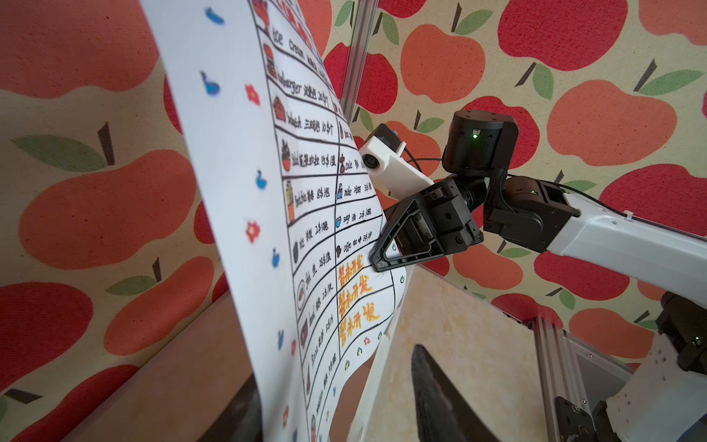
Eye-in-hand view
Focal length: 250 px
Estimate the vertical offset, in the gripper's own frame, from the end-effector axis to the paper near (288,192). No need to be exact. Up by 6 cm
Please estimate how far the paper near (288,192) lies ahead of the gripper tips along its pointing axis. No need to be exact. 2 cm
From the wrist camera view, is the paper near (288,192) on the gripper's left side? Yes
